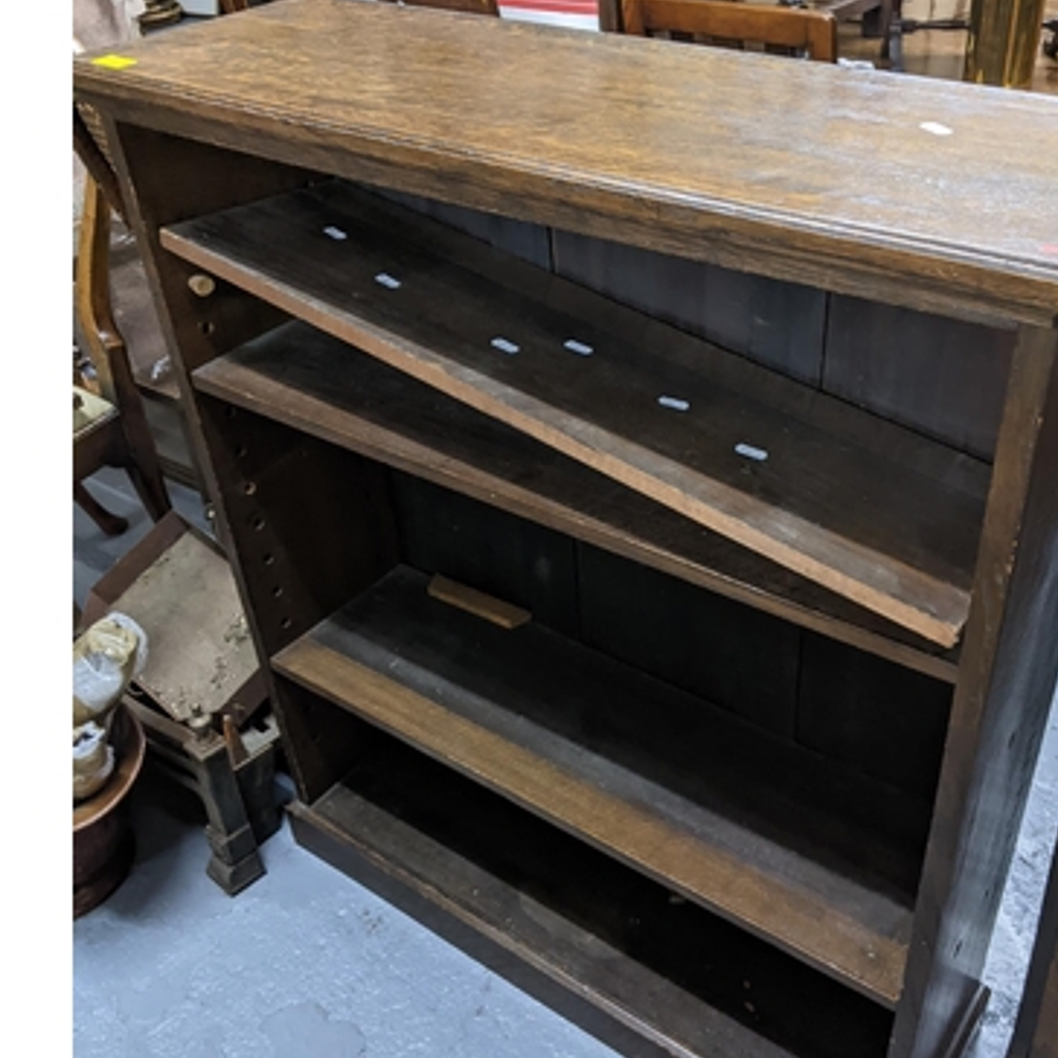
<question>Distance between the wooden chair seen at x=108, y=361 and the lower shelf seen at x=635, y=771 please
(in meters) Number only.</question>
<answer>0.96</answer>
<question>Distance between the wooden bookcase seen at x=652, y=501 and the middle shelf seen at x=623, y=399 please
(in meters) Number only.</question>
<answer>0.11</answer>
<question>Guess the length of the middle shelf seen at x=623, y=399. (in meters) Number only.</question>
<answer>0.75</answer>
<question>between the lower shelf seen at x=635, y=771 and the wooden bookcase seen at x=652, y=501 which is further from camera</question>
<answer>lower shelf</answer>
